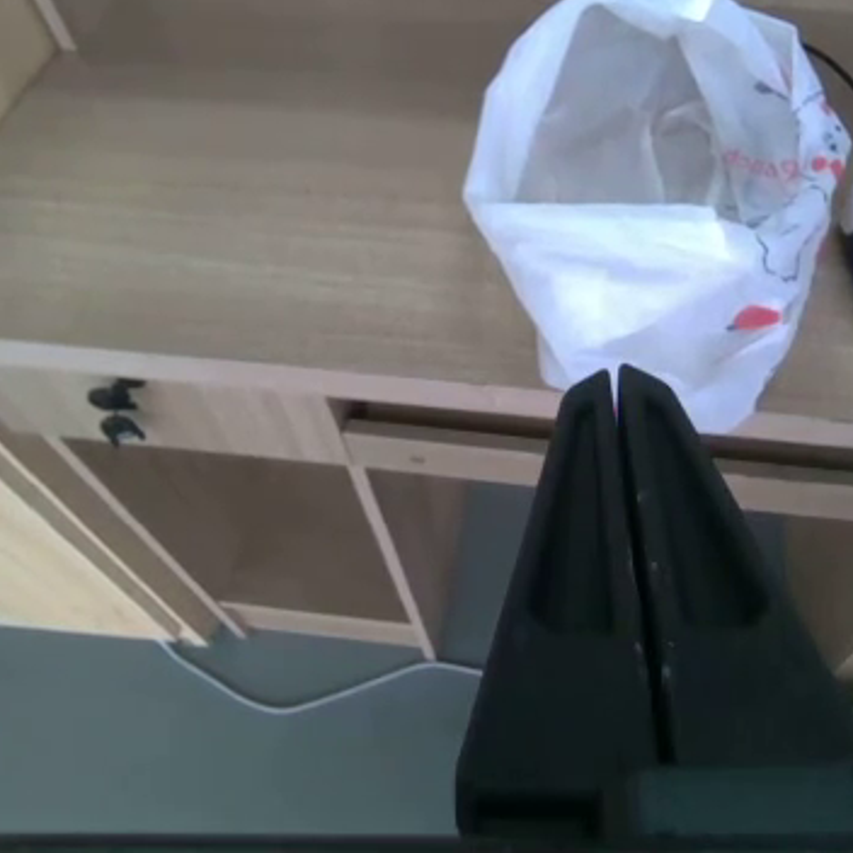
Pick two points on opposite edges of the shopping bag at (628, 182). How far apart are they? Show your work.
Actual span ≈ 21.7 cm
Opposite edges: (477, 139), (821, 237)
Apparent span = sqrt((821 - 477)^2 + (237 - 139)^2) = 358 px
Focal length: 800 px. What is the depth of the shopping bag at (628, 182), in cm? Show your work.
Depth = focal length * actual span / apparent span = 800 * 21.7 / 358 = 48.5 cm
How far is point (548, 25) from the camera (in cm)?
51.9
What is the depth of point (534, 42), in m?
0.525
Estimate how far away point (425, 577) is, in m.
0.903
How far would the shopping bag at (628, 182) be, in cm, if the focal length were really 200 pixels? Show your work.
Depth = focal length * actual span / apparent span = 200 * 21.7 / 358 = 12.1 cm
